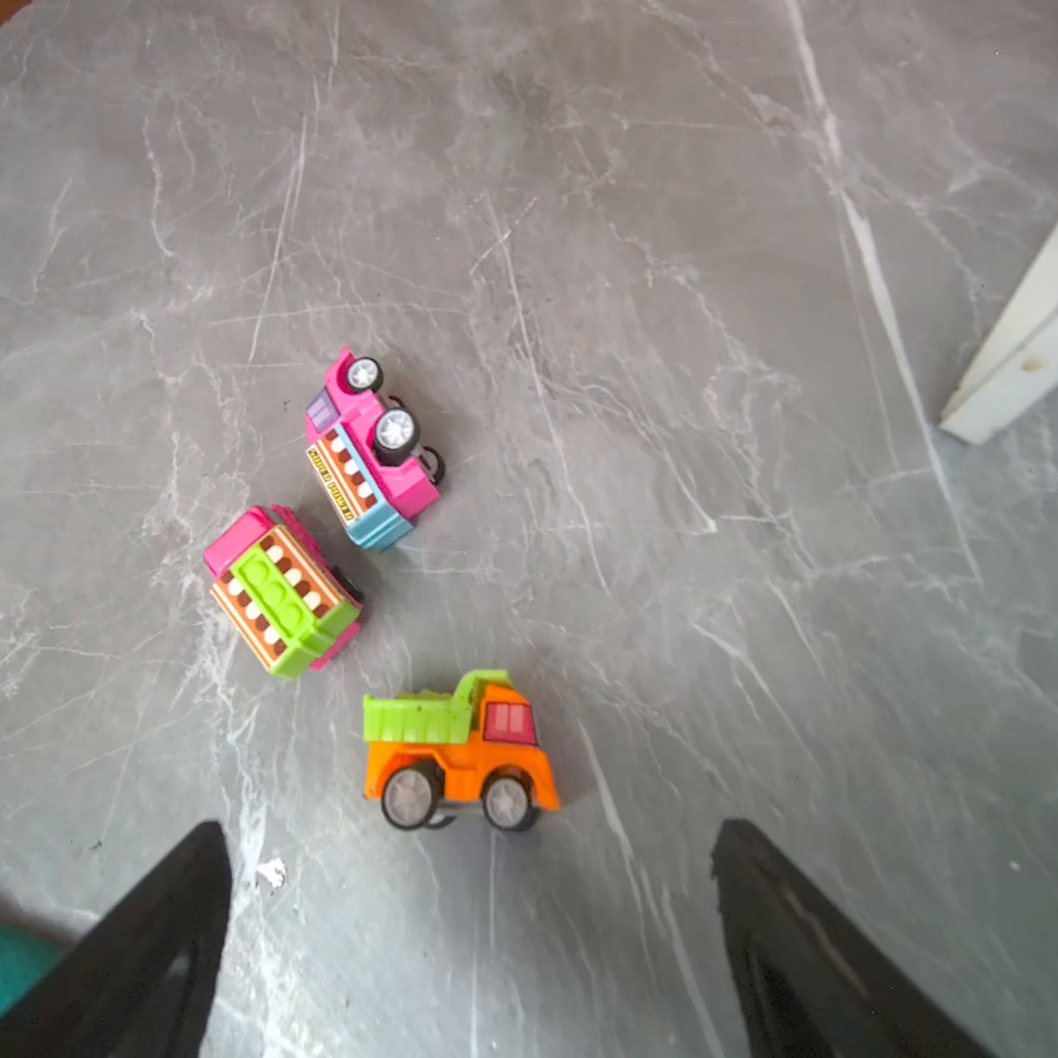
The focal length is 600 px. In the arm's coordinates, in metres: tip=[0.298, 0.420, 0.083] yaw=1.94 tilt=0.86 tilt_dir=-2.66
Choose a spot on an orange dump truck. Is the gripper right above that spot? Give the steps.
Orange dump truck: pixel (458, 750)
Going straight down, the gripper lands at: (490, 827)
Error right in the image ≈ -0.008 m
Error up in the image ≈ 0.016 m
Image right, in the arm's axes = (cos(yaw), sin(yaw)) = (cos(1.94), sin(1.94)) = (-0.361, 0.933)
Image up, in the arm's axes = (-sin(yaw), cos(yaw)) = (-0.933, -0.361)
Move = error right × image right + error up × image up = -0.008 × (-0.361, 0.933) + 0.016 × (-0.933, -0.361) = (-0.012, -0.013) m
Goal = tip + move = (0.298, 0.420) + (-0.012, -0.013) = (0.286, 0.407) m
Length of the move = √((-0.012)² + (-0.013)²) = 0.018 m
Lined up (within 0.02 m)? 0.018 < 0.02, so yes
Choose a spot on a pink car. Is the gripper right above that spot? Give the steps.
Pink car: pixel (369, 448)
Going straight down, the gripper lands at: (490, 827)
Error right in the image ≈ -0.033 m
Error up in the image ≈ 0.092 m
Image right, in the arm's axes = (cos(yaw), sin(yaw)) = (cos(1.94), sin(1.94)) = (-0.361, 0.933)
Image up, in the arm's axes = (-sin(yaw), cos(yaw)) = (-0.933, -0.361)
Move = error right × image right + error up × image up = -0.033 × (-0.361, 0.933) + 0.092 × (-0.933, -0.361) = (-0.074, -0.064) m
Goal = tip + move = (0.298, 0.420) + (-0.074, -0.064) = (0.224, 0.356) m
Length of the move = √((-0.074)² + (-0.064)²) = 0.098 m
Lined up (within 0.02 m)? 0.098 ≥ 0.02, so no
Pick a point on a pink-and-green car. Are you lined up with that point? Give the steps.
Pink-and-green car: pixel (283, 592)
Going straight down, the gripper lands at: (490, 827)
Error right in the image ≈ -0.051 m
Error up in the image ≈ 0.051 m
Image right, in the arm's axes = (cos(yaw), sin(yaw)) = (cos(1.94), sin(1.94)) = (-0.361, 0.933)
Image up, in the arm's axes = (-sin(yaw), cos(yaw)) = (-0.933, -0.361)
Move = error right × image right + error up × image up = -0.051 × (-0.361, 0.933) + 0.051 × (-0.933, -0.361) = (-0.029, -0.066) m
Goal = tip + move = (0.298, 0.420) + (-0.029, -0.066) = (0.269, 0.354) m
Length of the move = √((-0.029)² + (-0.066)²) = 0.072 m
Lined up (within 0.02 m)? 0.072 ≥ 0.02, so no
